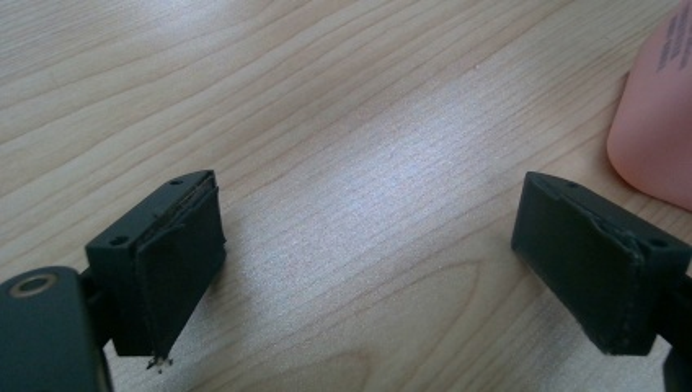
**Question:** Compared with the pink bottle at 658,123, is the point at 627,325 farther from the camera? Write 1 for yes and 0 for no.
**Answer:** 0

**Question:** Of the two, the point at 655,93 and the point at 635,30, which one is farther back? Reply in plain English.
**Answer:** Of the two, the point at 655,93 and the point at 635,30, the farther is the point at 635,30.

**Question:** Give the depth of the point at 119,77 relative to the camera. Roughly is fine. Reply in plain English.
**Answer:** The estimated depth of the point at 119,77 from the camera is 0.12m.

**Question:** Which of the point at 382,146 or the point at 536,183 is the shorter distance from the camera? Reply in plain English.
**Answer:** Depth-wise, of the point at 382,146 and the point at 536,183, the nearer is the point at 536,183.

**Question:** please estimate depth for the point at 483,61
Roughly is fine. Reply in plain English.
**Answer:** The z-distance from the camera to the point at 483,61 is 0.13m.

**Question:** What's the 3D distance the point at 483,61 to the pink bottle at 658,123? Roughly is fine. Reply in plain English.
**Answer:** Measured point to point, the point at 483,61 and the pink bottle at 658,123 are 0.06m apart.

